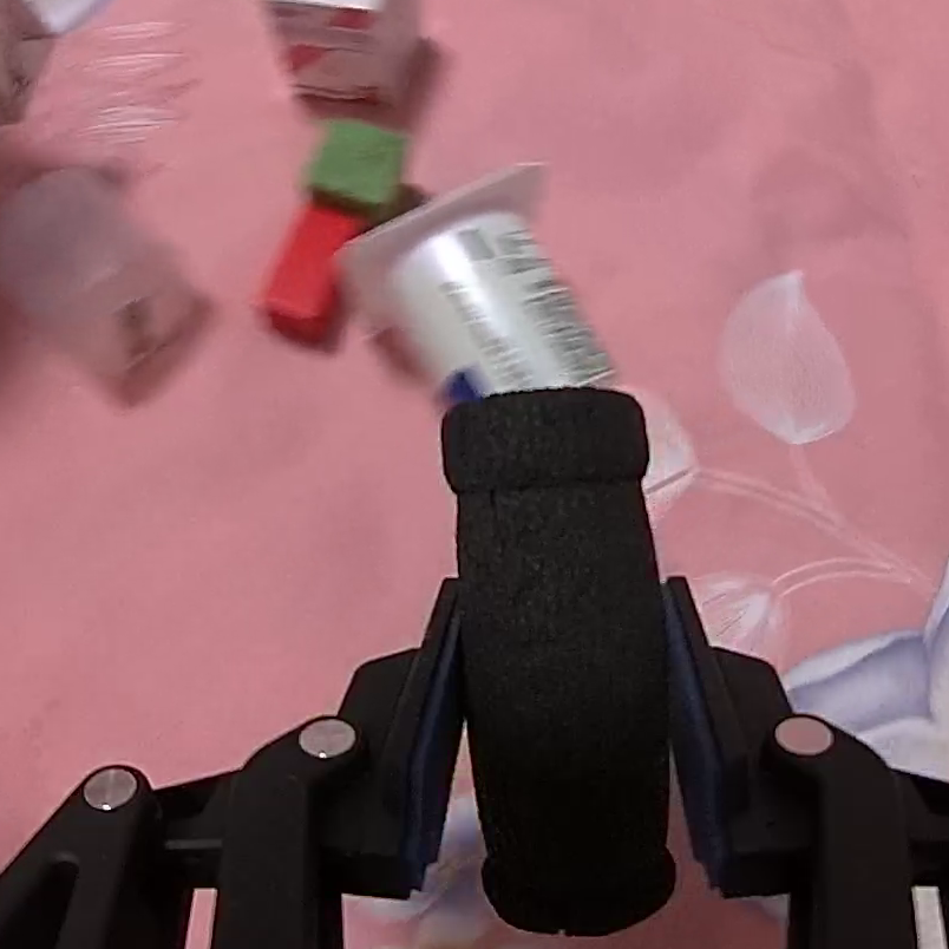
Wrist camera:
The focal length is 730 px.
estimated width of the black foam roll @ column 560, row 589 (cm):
2.8
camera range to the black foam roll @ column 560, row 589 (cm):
9.5
